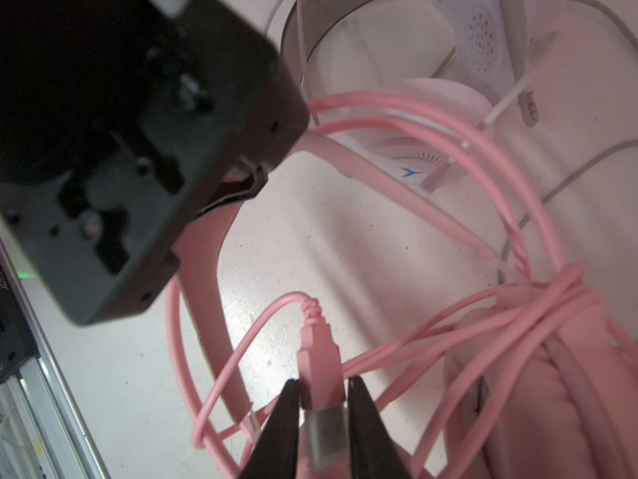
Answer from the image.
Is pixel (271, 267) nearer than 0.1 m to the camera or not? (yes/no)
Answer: No
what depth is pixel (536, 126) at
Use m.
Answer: Pixel (536, 126) sits about 0.227 m away.
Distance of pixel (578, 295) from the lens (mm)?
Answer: The depth is 92 mm.
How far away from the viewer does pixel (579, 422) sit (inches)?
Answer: Its depth is about 3.1 in.
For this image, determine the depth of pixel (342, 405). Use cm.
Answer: The depth is 8.7 cm.
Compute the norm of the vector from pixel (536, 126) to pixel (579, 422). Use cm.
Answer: Estimated: 23.3 cm.
